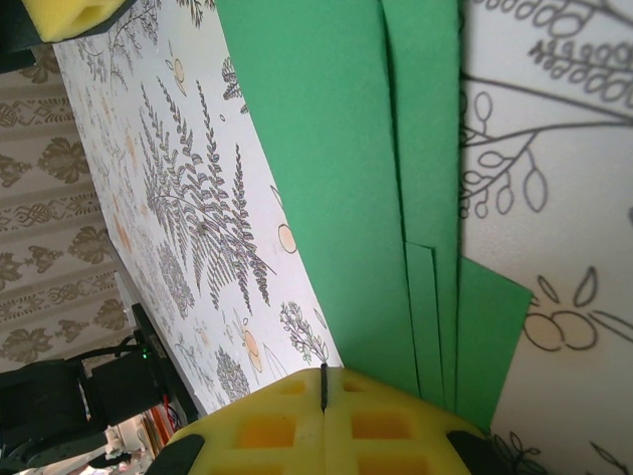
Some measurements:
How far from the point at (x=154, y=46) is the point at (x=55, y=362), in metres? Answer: Roughly 0.355 metres
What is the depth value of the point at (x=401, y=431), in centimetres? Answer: Roughly 7.0 centimetres
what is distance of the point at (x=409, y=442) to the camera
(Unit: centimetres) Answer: Roughly 5.9 centimetres
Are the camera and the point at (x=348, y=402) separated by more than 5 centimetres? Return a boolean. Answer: True
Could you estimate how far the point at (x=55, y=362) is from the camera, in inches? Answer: Roughly 14.8 inches
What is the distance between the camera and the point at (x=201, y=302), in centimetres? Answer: Roughly 20.1 centimetres
